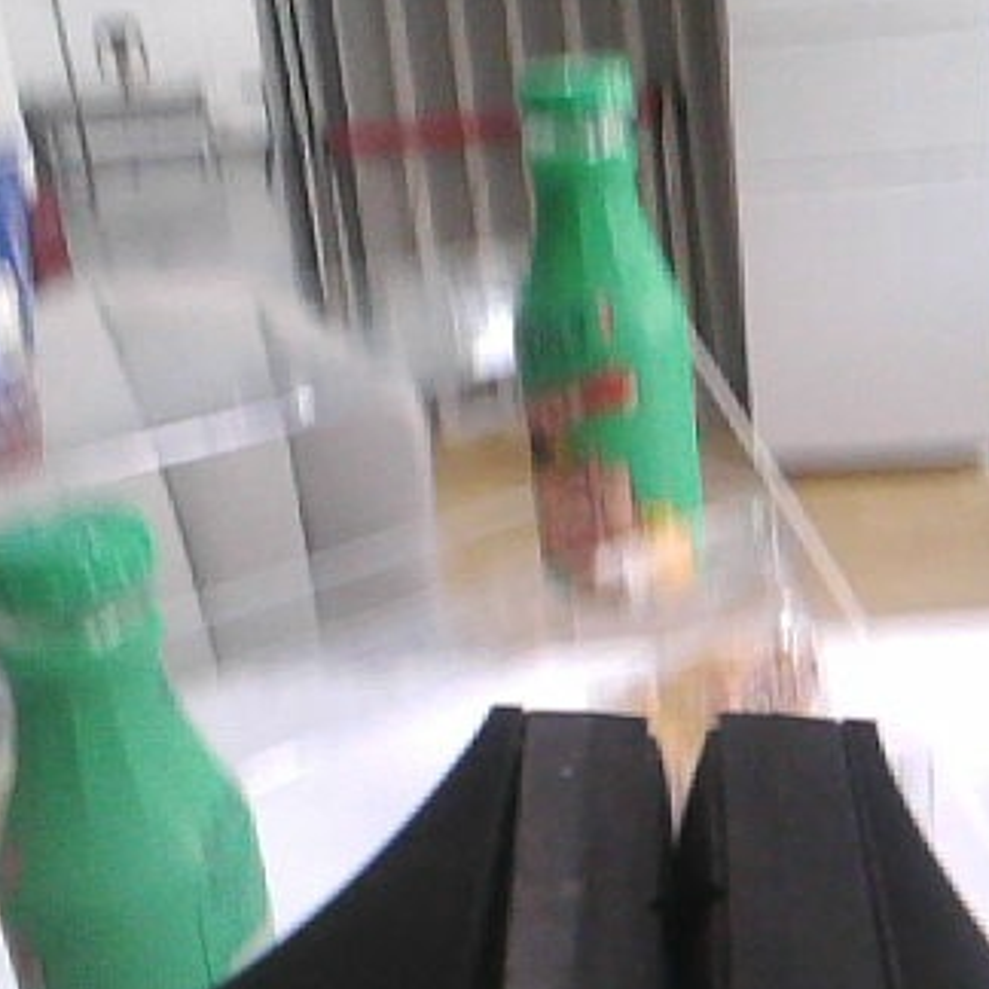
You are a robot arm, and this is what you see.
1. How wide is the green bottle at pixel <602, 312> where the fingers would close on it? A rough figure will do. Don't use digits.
six centimetres
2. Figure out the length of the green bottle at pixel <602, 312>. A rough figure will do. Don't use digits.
nineteen centimetres
